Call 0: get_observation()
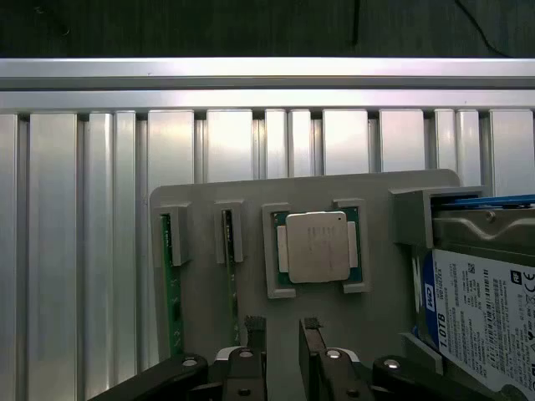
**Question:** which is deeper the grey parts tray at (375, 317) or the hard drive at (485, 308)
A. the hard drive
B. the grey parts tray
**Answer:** B

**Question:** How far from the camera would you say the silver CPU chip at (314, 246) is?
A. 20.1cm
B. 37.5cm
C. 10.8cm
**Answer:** A

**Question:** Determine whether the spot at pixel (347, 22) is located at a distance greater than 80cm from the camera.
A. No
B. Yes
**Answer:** B

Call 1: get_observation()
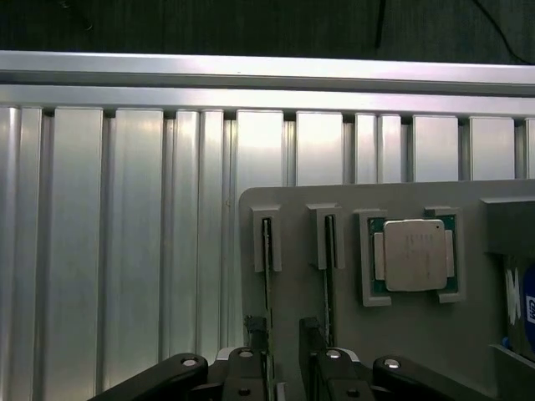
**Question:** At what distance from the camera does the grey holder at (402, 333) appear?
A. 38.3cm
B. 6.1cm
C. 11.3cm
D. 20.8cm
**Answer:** D

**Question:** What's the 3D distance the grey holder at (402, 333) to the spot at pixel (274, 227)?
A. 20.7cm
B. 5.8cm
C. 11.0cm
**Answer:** C

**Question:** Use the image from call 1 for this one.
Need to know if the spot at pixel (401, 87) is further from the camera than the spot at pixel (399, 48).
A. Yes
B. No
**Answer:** B

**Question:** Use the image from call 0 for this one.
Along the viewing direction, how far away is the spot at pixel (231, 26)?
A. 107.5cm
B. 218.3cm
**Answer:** A

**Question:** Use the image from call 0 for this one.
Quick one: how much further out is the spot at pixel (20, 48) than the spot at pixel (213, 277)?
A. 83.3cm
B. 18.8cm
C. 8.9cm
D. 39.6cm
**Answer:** A

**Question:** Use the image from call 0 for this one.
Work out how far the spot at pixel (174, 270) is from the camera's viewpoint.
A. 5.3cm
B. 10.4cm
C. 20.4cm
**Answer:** C

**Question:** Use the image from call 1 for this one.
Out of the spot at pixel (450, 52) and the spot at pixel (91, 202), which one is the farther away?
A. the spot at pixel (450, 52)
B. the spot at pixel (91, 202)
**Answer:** A

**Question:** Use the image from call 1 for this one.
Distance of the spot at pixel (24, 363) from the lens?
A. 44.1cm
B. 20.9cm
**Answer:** B

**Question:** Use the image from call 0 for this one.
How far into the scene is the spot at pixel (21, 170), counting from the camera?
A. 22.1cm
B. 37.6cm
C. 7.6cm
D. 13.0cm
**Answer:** A

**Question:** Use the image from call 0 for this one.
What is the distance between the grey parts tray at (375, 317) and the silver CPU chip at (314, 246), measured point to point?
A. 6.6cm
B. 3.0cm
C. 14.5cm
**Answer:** A

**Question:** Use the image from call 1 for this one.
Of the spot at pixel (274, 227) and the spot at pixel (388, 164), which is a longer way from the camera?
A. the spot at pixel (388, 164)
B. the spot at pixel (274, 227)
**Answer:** A

